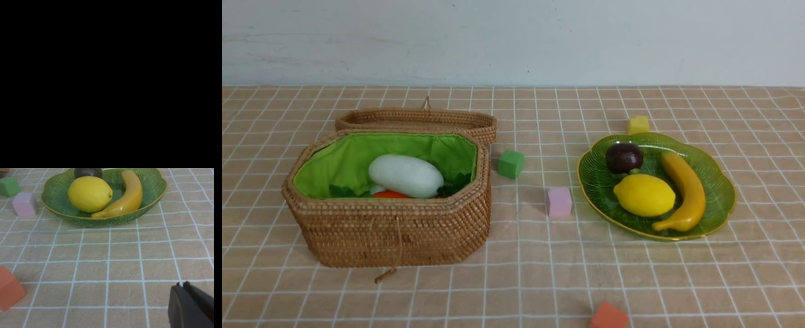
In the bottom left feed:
Q: Distance of the plate seen at column 157, row 196 from the lens? A rough figure will do. Spell it out.
A: three hundred ninety-five millimetres
Q: What is the true 3D distance from the plate seen at column 157, row 196 to pixel column 8, row 222? A rough figure will do. Spell it out.
A: two hundred ninety-seven millimetres
Q: Find the distance between pixel column 8, row 222 and the camera. A rough figure will do. Spell it out.
A: four hundred three millimetres
Q: How far does the camera sit from pixel column 101, row 314? A rough figure will do. Spell it out.
A: two hundred thirty-nine millimetres
Q: What distance is pixel column 168, row 293 from the camera at? A rough figure will do. Spell it out.
A: two hundred fifty-three millimetres
Q: Distance of pixel column 174, row 248 relative to pixel column 168, row 293? A rough figure will do. Spell it out.
A: eighty-five millimetres
